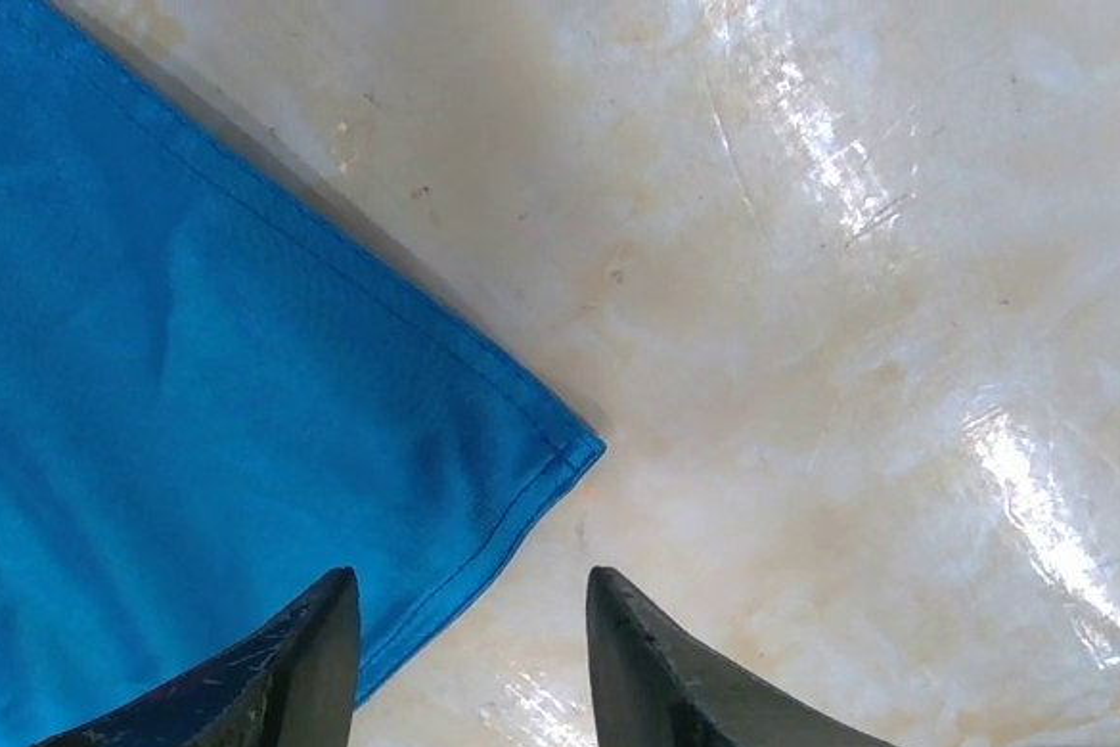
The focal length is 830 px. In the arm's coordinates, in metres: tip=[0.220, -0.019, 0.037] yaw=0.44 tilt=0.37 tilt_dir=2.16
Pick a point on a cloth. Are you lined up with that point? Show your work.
Cloth: at (79, 403)
Where the gripper would land: (481, 501)
Error right in the picture ~ -0.079 m
Error up in the picture ~ 0.022 m
Picture right, in the arm's axes = (cos(yaw), sin(yaw)) = (cos(0.44), sin(0.44)) = (0.905, 0.426)
Picture up, in the arm's axes = (-sin(yaw), cos(yaw)) = (-0.426, 0.905)
Move = error right * picture right + error up * picture up = -0.079 * (0.905, 0.426) + 0.022 * (-0.426, 0.905) = (-0.081, -0.014) m
New position = tip + move = (0.220, -0.019) + (-0.081, -0.014) = (0.139, -0.033) m
Length of the move = sqrt((-0.081)**2 + (-0.014)**2) = 0.082 m
Lined up (within 0.02 m)? 0.082 >= 0.02, so no
